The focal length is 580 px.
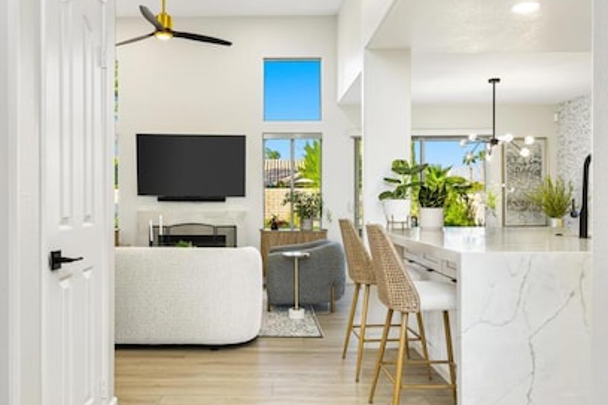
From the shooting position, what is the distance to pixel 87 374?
2391 mm

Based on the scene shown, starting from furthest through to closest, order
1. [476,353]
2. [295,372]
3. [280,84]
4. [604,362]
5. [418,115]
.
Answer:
[418,115], [280,84], [295,372], [476,353], [604,362]

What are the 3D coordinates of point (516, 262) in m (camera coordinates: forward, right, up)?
(2.43, 0.87, -0.25)

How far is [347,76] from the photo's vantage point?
6.84m

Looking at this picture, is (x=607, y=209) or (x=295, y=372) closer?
(x=607, y=209)

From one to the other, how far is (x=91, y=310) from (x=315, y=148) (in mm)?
5921

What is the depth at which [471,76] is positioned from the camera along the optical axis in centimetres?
788

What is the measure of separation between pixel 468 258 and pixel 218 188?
585 centimetres

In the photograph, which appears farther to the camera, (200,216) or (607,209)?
(200,216)

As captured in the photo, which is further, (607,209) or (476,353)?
(476,353)

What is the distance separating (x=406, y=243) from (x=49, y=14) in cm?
217

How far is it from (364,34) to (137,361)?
9.88 feet

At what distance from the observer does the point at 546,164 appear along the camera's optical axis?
10090 mm

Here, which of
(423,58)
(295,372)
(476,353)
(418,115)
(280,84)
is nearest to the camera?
(476,353)

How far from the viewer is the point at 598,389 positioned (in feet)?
3.60

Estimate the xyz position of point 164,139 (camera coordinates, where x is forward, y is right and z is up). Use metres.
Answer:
(7.92, -1.94, 0.88)

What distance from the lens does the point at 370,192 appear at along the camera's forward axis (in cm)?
453

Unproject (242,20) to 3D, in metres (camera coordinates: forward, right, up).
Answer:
(8.05, -0.87, 2.56)

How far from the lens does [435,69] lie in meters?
7.41

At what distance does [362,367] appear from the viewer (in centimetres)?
390

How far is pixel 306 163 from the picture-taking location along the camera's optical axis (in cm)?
815

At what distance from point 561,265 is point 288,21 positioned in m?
6.45

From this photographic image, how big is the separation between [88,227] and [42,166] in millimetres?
552
